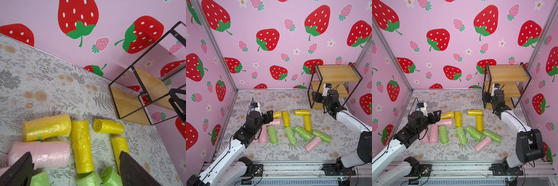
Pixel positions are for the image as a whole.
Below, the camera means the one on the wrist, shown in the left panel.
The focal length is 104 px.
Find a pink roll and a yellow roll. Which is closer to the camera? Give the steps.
Pink roll: pixel (40, 154), depth: about 24.4 cm
Yellow roll: pixel (81, 144), depth: about 30.2 cm
Depths: 24.4 < 30.2
Closer: pink roll
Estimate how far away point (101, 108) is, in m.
0.487
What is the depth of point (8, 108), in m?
0.299
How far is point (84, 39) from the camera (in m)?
0.488
